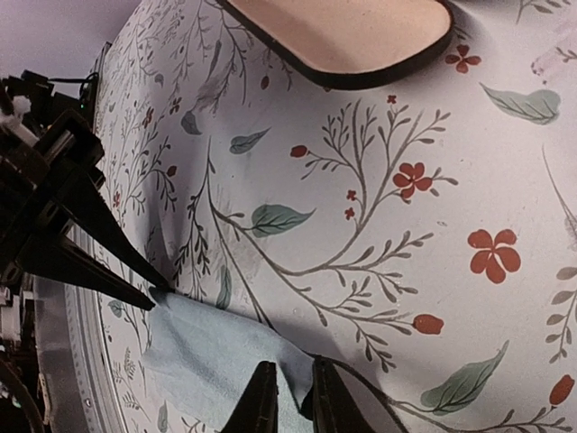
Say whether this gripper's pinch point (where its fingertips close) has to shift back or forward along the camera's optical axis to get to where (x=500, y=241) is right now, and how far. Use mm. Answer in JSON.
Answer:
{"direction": "back", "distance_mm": 18}

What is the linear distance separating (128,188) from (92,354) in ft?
0.571

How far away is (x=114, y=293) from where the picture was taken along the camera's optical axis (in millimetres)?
139

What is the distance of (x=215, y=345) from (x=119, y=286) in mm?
59

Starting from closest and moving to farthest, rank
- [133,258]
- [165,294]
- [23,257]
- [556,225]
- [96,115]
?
[556,225], [23,257], [133,258], [165,294], [96,115]

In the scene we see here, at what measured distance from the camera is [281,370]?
11.1cm

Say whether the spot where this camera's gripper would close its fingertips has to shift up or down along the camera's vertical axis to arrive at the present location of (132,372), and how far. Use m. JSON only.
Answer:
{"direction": "down", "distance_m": 0.064}

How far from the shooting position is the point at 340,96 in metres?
0.118

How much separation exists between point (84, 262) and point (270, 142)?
0.360 feet

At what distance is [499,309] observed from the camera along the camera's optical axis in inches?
2.83

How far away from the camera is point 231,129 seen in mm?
157

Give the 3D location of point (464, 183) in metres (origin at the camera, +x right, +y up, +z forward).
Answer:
(0.054, 0.010, 0.085)

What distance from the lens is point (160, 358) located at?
163mm

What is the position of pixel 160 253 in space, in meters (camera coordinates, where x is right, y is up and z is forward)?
(-0.080, -0.024, 0.179)

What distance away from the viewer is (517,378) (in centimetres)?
6.3

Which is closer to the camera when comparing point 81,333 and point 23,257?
point 23,257

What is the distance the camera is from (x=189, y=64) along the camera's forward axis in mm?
206

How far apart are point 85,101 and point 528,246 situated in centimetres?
54.0

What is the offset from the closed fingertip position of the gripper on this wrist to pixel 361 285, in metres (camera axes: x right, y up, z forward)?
(0.023, 0.028, 0.007)

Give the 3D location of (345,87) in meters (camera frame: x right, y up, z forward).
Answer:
(0.017, 0.038, 0.087)

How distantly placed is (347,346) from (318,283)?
0.083 ft

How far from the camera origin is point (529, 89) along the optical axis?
0.073 m

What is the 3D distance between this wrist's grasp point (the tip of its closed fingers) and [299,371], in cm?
1.5

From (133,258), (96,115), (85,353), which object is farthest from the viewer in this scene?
(96,115)

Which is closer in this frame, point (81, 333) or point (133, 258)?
point (133, 258)

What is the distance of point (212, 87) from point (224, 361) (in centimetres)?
15.7

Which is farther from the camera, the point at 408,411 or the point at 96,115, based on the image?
the point at 96,115
